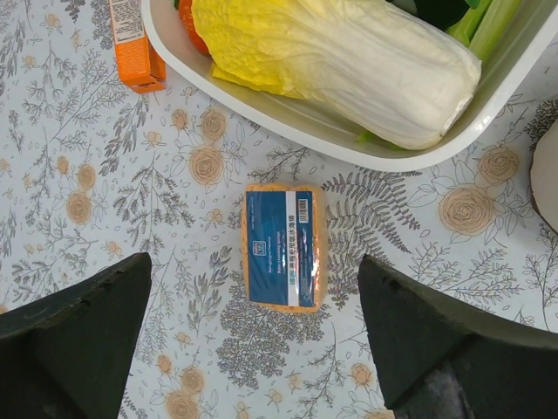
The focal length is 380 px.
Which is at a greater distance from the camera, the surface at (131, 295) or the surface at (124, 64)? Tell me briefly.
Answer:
The surface at (124, 64), I'd say.
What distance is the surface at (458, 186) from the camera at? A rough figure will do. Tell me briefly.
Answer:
31 cm or so.
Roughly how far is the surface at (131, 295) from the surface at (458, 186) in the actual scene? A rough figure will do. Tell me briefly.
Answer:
Just about 27 cm.
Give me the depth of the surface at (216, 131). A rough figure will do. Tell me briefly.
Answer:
Roughly 37 cm from the viewpoint.
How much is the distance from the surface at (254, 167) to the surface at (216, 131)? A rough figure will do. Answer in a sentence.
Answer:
My estimate is 5 cm.
